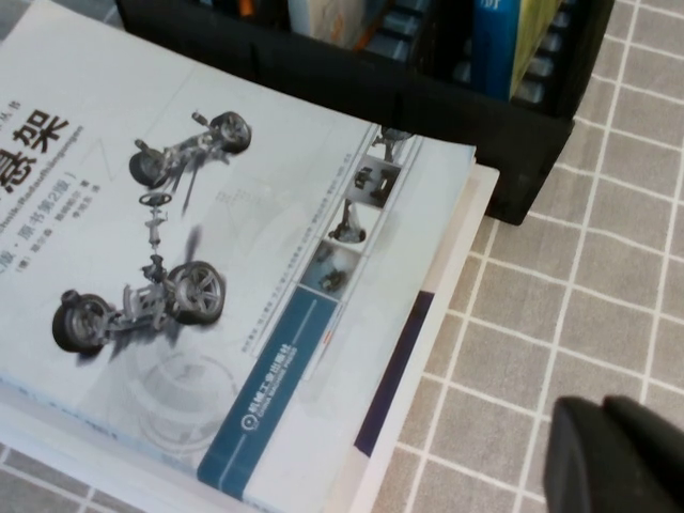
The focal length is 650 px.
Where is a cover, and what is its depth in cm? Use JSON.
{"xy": [219, 241], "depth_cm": 31.3}
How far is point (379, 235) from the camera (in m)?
0.313
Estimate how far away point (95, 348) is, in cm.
28.7
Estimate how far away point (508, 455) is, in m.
0.330
